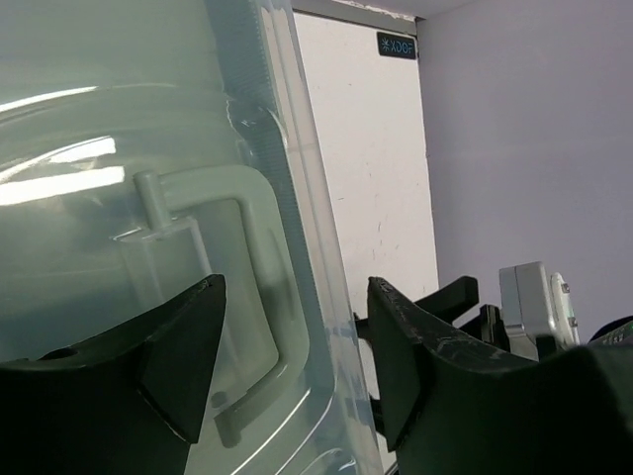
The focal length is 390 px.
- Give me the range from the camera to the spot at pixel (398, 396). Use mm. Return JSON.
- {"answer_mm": 96}
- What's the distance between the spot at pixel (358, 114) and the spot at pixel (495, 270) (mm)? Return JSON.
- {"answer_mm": 396}
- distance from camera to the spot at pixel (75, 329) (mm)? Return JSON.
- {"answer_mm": 178}
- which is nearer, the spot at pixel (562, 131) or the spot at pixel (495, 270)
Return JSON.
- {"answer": "spot at pixel (562, 131)"}
